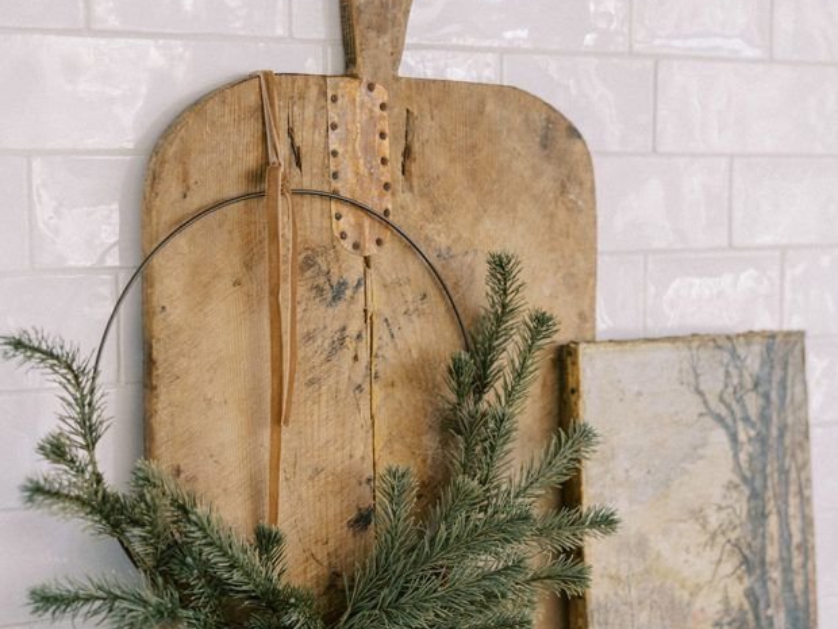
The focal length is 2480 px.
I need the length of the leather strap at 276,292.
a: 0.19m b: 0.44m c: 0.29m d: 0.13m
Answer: c
